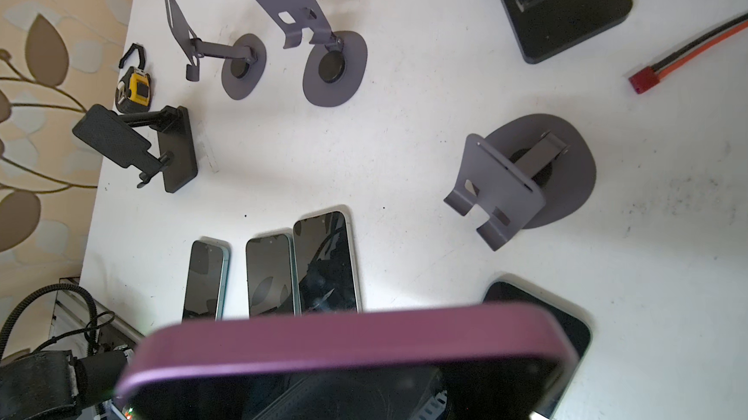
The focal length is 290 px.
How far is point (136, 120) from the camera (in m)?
0.401
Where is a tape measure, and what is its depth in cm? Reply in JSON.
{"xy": [132, 96], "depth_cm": 48.0}
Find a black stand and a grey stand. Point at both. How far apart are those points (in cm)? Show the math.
Black stand: pixel (103, 130), depth ~ 36.2 cm
Grey stand: pixel (531, 184), depth ~ 15.6 cm
Gap across the image ~ 42.0 cm
Depth gap = 36.2 - 15.6 = 20.6 cm
Straight-line distance = sqrt(gap across the image**2 + depth gap**2) = sqrt(42.0**2 + 20.6**2) = 46.8 cm
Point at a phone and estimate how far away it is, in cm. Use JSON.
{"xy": [325, 255], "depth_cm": 30.3}
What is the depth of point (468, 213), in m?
0.250
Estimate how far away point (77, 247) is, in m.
0.616
